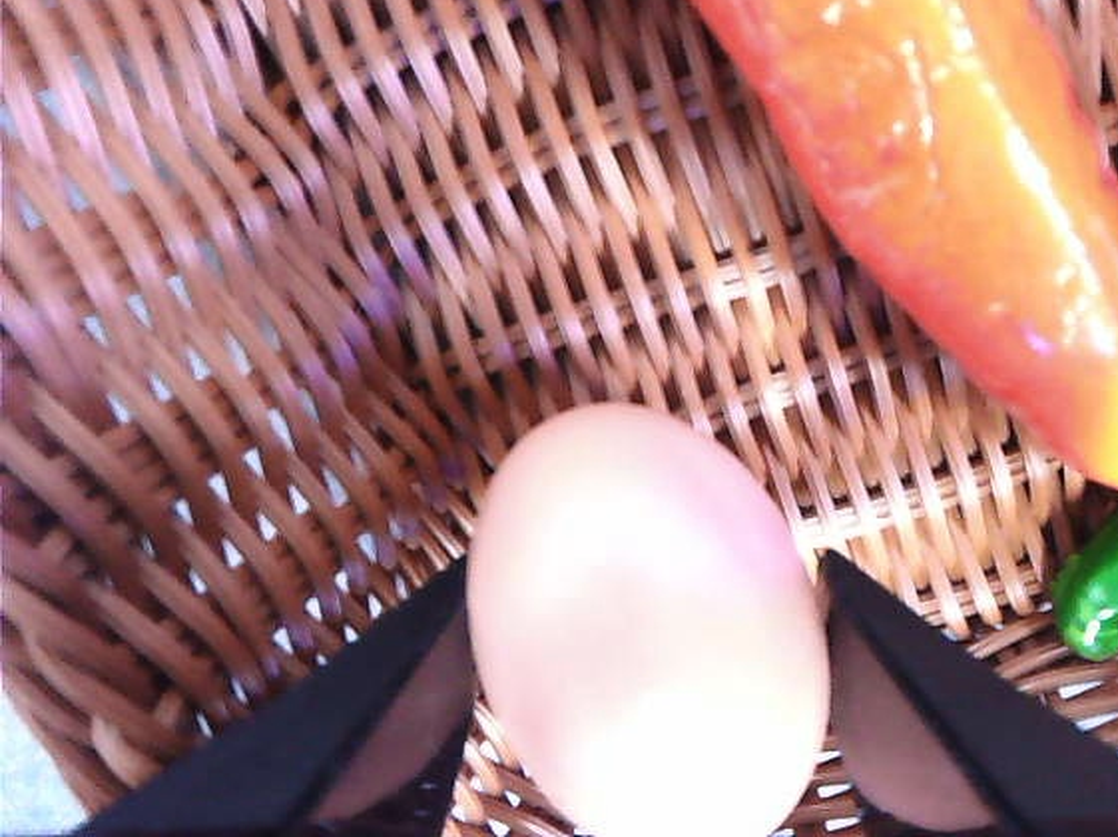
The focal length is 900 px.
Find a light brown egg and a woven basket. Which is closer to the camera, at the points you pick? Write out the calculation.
Light brown egg: pixel (648, 628), depth ≈ 9.6 cm
Woven basket: pixel (391, 174), depth ≈ 12.8 cm
Comparison: 9.6 < 12.8
Closer to the camera: light brown egg
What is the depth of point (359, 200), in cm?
12.8
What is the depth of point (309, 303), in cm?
12.1
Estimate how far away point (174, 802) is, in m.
0.069
